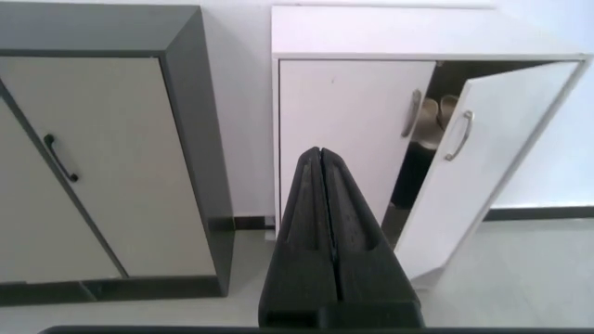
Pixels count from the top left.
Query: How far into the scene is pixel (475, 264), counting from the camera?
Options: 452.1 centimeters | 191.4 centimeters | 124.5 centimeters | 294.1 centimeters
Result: 124.5 centimeters
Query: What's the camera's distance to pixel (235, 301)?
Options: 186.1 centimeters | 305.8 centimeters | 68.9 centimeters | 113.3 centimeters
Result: 113.3 centimeters
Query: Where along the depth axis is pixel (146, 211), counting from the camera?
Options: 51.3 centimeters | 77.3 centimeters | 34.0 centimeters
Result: 77.3 centimeters
